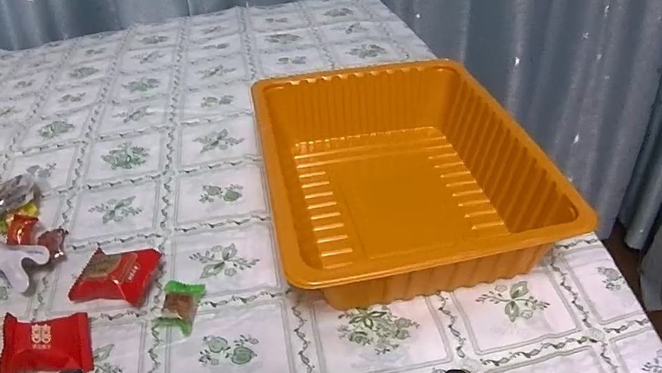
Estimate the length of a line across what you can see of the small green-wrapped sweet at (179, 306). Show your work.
Actual span ≈ 3.3 cm
Edges: (173, 327), (186, 283)
Span in pixels = √((186 - 173)² + (327 - 283)²) = 46 px
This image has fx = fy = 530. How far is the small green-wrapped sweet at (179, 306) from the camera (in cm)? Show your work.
Depth = focal length × actual span / span in pixels = 530 × 3.3 / 46 = 38.0 cm
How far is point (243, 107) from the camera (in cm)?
58.9
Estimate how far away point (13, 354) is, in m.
0.334
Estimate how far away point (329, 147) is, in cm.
51.4
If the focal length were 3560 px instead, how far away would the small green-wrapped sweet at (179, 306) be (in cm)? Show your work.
Depth = focal length × actual span / span in pixels = 3560 × 3.3 / 46 = 255.4 cm
